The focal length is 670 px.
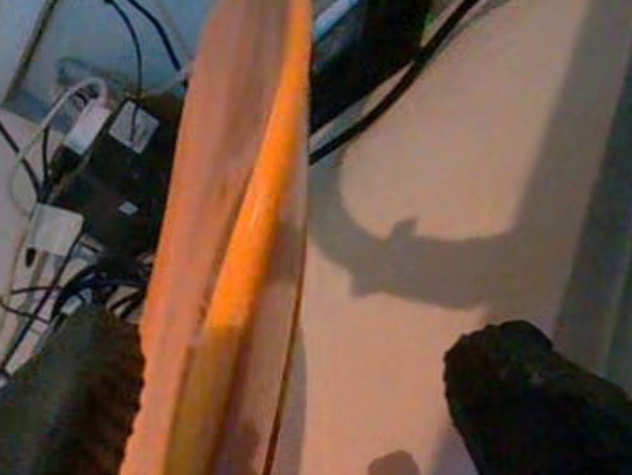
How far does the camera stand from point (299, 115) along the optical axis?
0.330ft

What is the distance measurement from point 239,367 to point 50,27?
0.63m

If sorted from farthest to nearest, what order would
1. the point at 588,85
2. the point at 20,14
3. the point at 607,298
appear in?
1. the point at 20,14
2. the point at 588,85
3. the point at 607,298

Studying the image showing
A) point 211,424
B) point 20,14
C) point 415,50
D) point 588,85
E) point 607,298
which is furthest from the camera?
point 20,14

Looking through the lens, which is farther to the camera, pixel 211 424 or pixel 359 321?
pixel 359 321

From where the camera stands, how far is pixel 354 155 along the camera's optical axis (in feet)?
1.35

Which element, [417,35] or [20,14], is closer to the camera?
[417,35]

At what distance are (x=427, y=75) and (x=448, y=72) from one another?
20 millimetres

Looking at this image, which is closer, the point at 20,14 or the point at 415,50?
the point at 415,50

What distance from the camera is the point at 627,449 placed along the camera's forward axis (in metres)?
0.07

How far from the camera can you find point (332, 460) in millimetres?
260

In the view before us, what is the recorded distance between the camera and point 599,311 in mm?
206

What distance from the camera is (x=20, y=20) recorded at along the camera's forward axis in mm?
599

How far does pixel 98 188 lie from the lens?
22.39 inches

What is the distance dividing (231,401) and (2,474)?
28 millimetres

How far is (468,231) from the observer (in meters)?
0.28

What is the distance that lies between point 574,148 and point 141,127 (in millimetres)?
416

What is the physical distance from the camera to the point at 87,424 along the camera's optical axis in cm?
7.0

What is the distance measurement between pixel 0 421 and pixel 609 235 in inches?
7.83

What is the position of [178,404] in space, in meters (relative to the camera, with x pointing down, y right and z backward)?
(0.021, -0.017, -0.080)

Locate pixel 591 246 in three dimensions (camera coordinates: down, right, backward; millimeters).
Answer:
(3, 87, -224)

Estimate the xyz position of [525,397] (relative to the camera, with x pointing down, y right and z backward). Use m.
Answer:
(0.020, 0.026, -0.084)

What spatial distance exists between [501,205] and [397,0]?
181 mm
